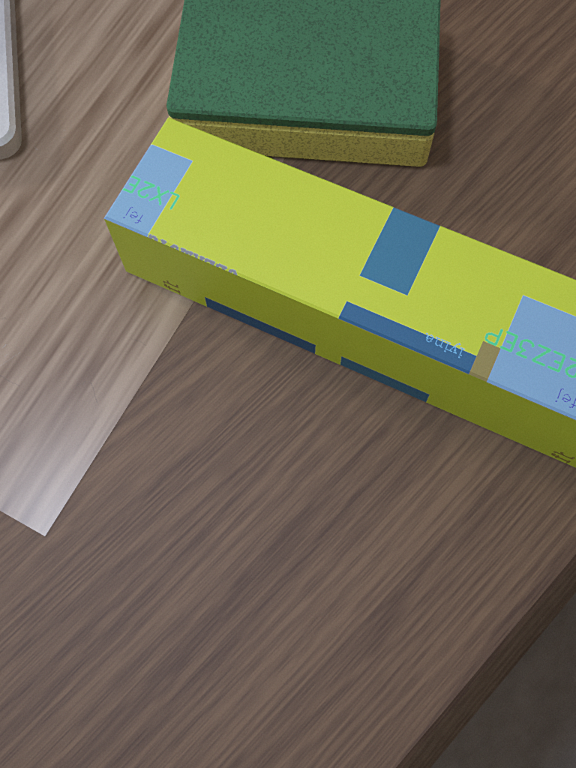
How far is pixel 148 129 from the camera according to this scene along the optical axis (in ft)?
1.140

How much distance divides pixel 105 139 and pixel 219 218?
3.73 inches

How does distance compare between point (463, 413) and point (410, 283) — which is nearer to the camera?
point (410, 283)

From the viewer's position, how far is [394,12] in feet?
1.095

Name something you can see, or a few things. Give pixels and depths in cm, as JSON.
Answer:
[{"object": "sponge", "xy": [311, 76], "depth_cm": 32.3}]

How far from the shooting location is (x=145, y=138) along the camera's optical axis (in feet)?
1.135

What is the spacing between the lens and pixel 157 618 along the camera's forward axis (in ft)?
0.912

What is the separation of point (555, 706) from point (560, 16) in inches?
22.40

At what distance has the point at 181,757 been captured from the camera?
26.3 centimetres

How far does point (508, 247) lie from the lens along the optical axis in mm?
327

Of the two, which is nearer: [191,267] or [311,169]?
[191,267]

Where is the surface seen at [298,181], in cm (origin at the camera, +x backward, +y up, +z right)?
(-28.9, 7.3, 0.4)

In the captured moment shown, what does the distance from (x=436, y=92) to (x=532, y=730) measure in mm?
587

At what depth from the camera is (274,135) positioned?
1.072 ft

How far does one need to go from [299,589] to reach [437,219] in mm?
160

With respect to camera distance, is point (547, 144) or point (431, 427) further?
point (547, 144)

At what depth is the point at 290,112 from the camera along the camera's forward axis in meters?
0.317

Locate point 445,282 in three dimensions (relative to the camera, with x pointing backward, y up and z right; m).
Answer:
(-0.275, 0.035, 0.054)
